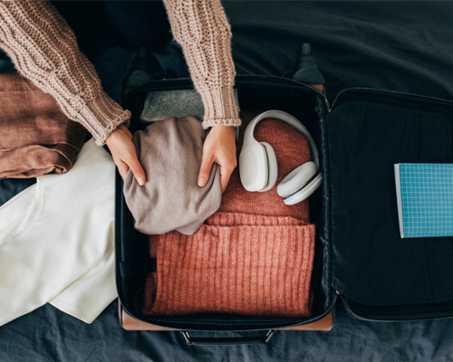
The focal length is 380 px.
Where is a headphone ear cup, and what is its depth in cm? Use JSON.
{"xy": [253, 166], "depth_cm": 61.7}
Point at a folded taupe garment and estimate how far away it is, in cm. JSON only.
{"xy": [171, 178], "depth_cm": 59.0}
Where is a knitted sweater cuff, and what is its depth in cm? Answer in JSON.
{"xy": [102, 117], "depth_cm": 57.3}
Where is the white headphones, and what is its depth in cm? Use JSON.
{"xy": [267, 164], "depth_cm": 61.0}
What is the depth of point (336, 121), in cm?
65.2
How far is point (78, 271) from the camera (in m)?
0.668
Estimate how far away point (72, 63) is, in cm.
54.8
